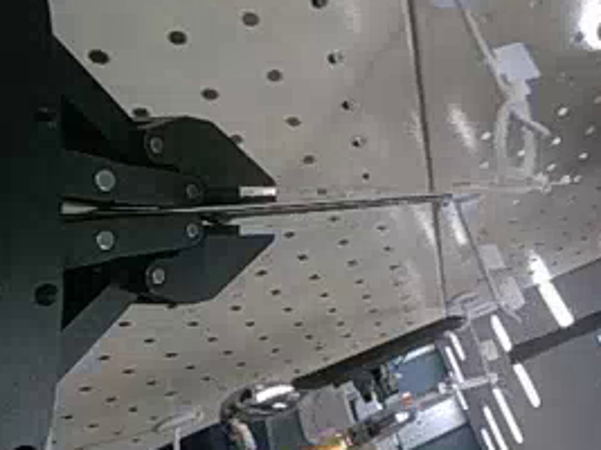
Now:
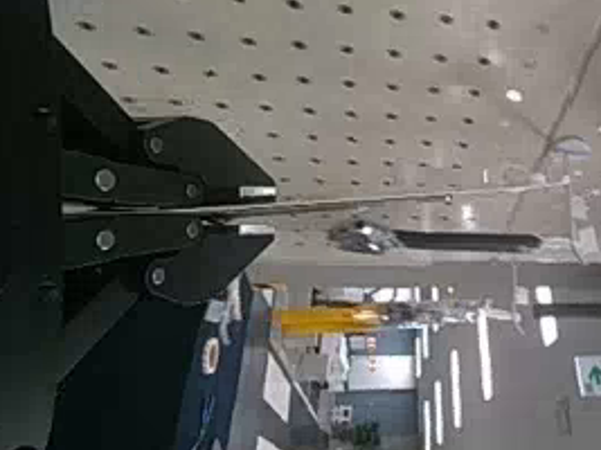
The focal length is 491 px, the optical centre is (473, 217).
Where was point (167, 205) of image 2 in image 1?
on the gripper
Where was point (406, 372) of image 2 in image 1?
[451, 412]
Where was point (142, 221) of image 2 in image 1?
on the gripper
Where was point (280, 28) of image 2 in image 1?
hidden
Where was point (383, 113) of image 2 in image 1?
hidden
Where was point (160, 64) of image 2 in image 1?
out of view
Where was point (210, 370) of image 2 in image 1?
out of view
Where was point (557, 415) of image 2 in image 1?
out of view
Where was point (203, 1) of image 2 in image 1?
out of view
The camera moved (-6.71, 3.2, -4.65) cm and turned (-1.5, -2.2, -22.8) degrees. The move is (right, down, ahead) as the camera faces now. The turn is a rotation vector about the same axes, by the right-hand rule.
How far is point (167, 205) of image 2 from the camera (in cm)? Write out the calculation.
Same point in image 1: it moves with the camera, so can't triangulate
Estimated depth ≈ 10.8 cm
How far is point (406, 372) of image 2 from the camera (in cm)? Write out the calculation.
Same point in image 1: (451, 412)
Lens distortion: small
With the camera's turn undone = (451, 412) rotated by (1.5, 2.2, 22.8) degrees = (399, 377)
Disparity in x = 399 − 406 = -7 px, too small to triangulate
Estimated depth ≈ 543.8 cm
